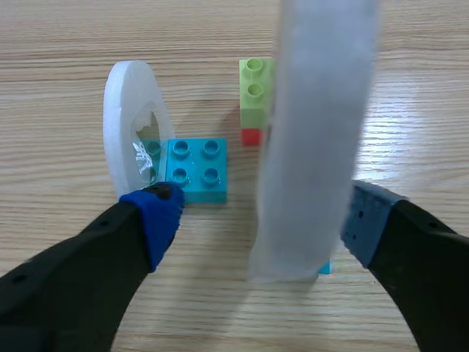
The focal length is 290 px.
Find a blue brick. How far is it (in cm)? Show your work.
Position in the image: (196, 165)
Edge pixels: (196, 138), (196, 202)
Size in the image = 202 - 138 = 64 px
Physical size ≈ 3.5 cm
Depth = focal length * physical size / size in the image = 290 * 3.5 / 64 = 15.9 cm
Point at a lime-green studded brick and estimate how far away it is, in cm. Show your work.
Position in the image: (256, 70)
Edge pixels: (257, 58), (257, 127)
Size in the image = 127 - 58 = 69 px
Physical size ≈ 3.5 cm
Depth = focal length * physical size / size in the image = 290 * 3.5 / 69 = 14.7 cm
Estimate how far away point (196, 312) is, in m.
0.15
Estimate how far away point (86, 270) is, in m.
0.08
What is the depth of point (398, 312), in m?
0.14
